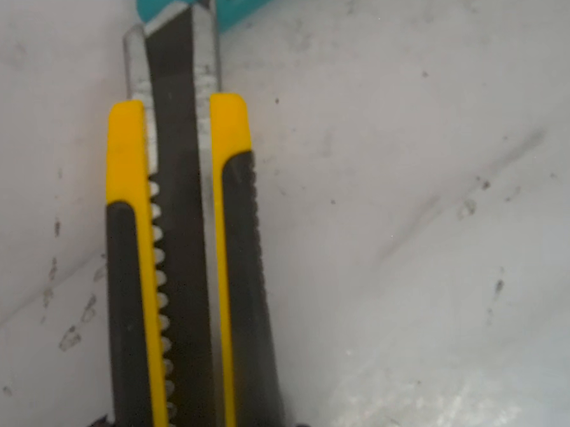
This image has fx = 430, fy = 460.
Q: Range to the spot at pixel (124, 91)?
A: Around 90 mm.
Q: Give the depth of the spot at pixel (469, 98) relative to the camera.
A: Around 103 mm.
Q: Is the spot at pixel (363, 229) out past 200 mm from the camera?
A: No.
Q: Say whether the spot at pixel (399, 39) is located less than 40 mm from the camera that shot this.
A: No.
